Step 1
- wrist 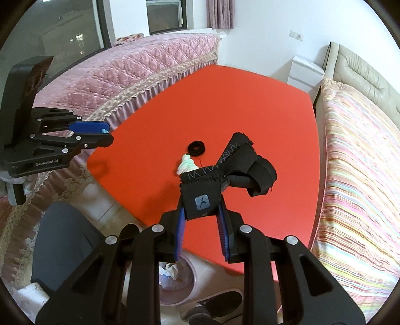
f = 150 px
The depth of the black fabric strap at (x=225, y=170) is 11.4 centimetres.
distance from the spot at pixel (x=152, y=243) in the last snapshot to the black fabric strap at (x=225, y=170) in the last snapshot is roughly 7.2 centimetres
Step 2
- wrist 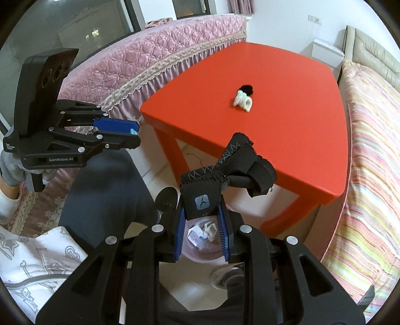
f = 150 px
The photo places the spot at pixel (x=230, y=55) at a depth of 52.7 centimetres.
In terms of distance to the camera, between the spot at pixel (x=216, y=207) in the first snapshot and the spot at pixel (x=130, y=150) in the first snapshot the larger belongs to the spot at pixel (x=130, y=150) in the first snapshot.
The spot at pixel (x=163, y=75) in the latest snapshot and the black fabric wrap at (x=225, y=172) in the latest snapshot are 51.3 centimetres apart.
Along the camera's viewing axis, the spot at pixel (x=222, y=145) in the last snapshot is 27.2 centimetres out.
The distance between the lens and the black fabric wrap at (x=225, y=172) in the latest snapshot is 11.5 centimetres.
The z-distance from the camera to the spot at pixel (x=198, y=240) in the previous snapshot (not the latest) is 22.0 centimetres.
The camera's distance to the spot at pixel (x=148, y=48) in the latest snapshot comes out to 37.1 centimetres.
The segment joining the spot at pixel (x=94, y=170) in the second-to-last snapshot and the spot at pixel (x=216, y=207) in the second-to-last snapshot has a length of 32.9 centimetres.
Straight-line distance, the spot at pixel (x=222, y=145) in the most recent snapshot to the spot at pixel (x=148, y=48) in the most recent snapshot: 39.8 centimetres.
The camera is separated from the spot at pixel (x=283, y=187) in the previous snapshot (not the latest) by 26.9 centimetres.
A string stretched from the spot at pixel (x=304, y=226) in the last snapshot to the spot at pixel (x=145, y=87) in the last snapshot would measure 85.2 centimetres.
